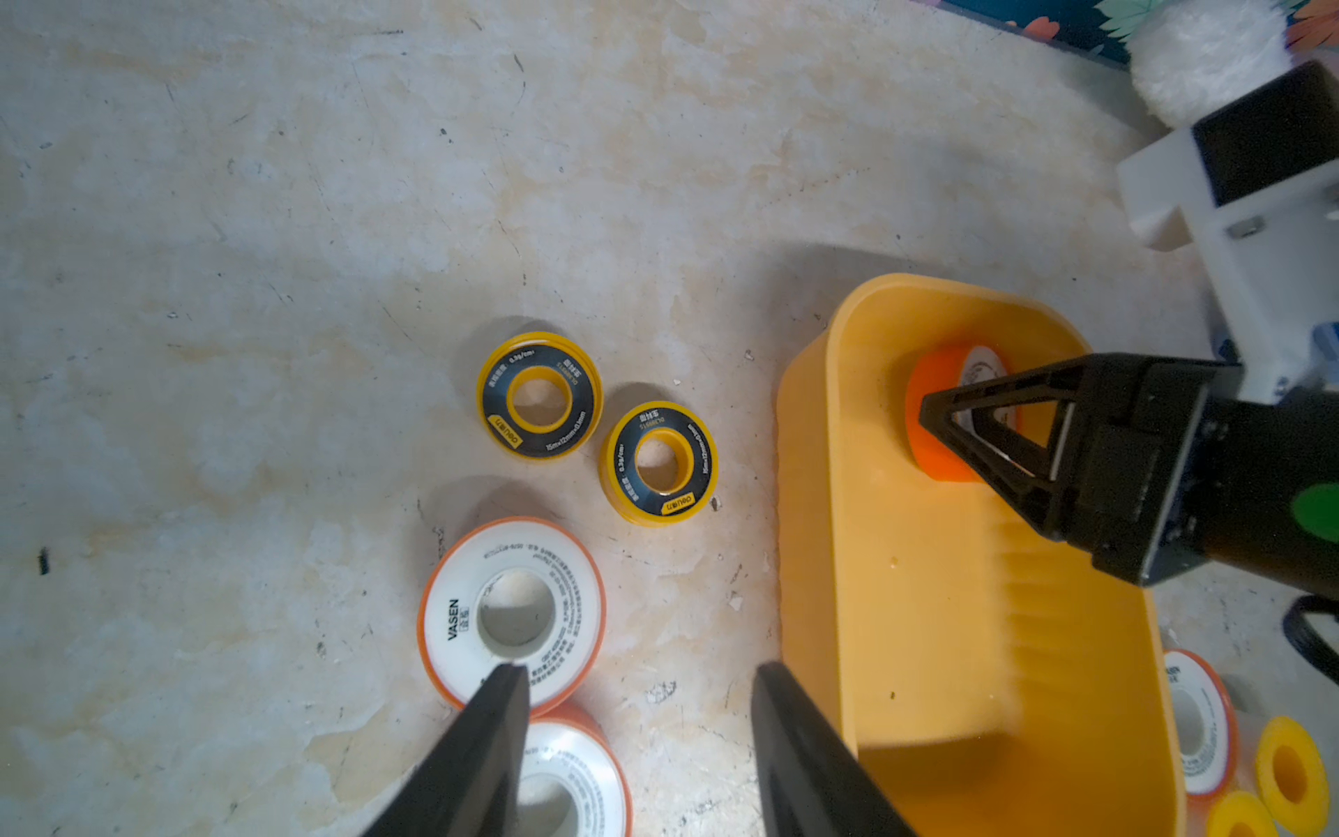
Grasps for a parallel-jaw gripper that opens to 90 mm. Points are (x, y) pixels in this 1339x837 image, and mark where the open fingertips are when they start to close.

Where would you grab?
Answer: [[537, 491], [544, 321]]

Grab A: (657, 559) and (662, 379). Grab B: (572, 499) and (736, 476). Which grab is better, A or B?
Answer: A

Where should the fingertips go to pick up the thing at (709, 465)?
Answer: [[657, 386], [658, 549]]

